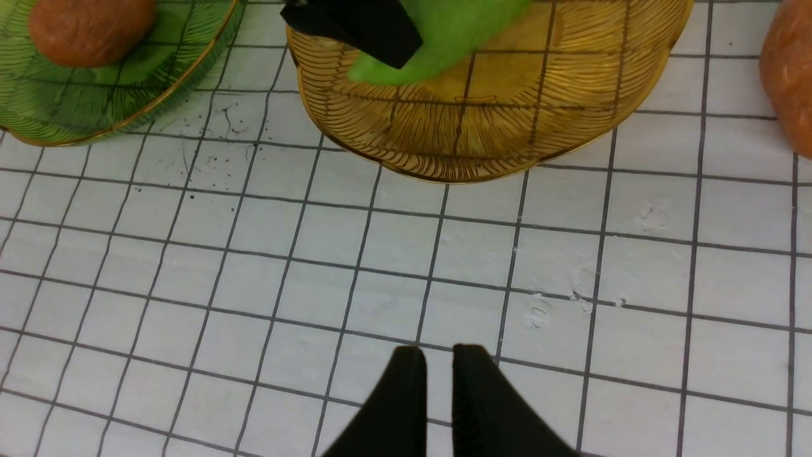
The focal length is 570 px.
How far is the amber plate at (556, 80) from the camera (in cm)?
33.6
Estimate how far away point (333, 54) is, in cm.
40.5
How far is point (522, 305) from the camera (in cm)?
33.2
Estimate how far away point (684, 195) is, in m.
0.329
